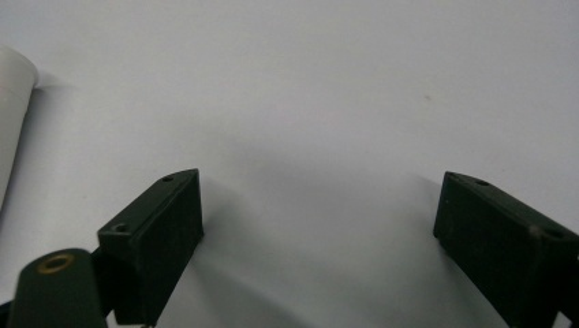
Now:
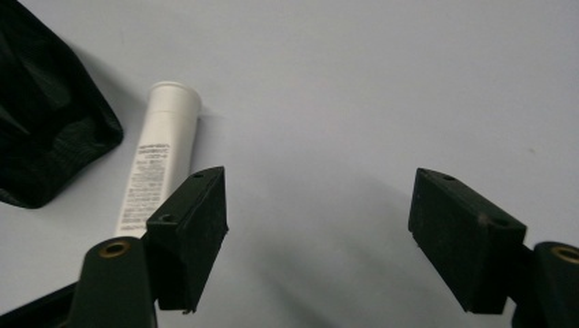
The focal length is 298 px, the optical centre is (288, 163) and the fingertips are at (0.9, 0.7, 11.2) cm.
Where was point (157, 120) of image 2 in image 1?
out of view
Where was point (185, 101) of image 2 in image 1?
[4, 69]
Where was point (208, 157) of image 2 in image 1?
[49, 136]
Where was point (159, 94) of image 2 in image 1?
out of view
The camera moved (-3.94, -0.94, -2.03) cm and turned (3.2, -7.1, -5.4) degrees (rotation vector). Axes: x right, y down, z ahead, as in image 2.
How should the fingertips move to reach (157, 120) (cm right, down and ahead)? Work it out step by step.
Same point in image 1: out of view, so can't triangulate
Depth ≈ 13.4 cm
Right of the camera = (x − centre x) × depth / focal length = (157 − 288) × 13.4 / 298 = -5.9 cm
Down from the camera = (y − centre y) × depth / focal length = (120 − 163) × 13.4 / 298 = -1.9 cm
From the fingertips = (right, down, depth) − fingertips = (-5.9, -1.9, 13.4) − (0.9, 0.7, 11.2) = (-6.8, -2.6, 2.2) cm
Between the fingers? no
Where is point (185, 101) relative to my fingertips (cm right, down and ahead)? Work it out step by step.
Same point in image 1: (4, 69)
Lens distortion: small
Corrected for the turn = (4, 69) rotated by (-3.2, 7.1, 5.4) degrees = (79, 74)
Parallax in x = 79 − 185 = -106 px
Pixels from centre = 79 − 288 = -209 px
Depth = (focal length × move right − pixels from centre × move ahead) / parallax = (298 × (-3.94) − (-209) × (-2.03)) / (-106) = (-1174.12 − 424.27) / (-106) = -1598.39 / (-106) = 15.1 cm
Right of the camera = (x − centre x) × depth / focal length = (185 − 288) × 15.1 / 298 = -5.2 cm
Down from the camera = (y − centre y) × depth / focal length = (101 − 163) × 15.1 / 298 = -3.1 cm
From the fingertips = (right, down, depth) − fingertips = (-5.2, -3.1, 15.1) − (0.9, 0.7, 11.2) = (-6.1, -3.8, 3.9) cm
Between the fingers? no
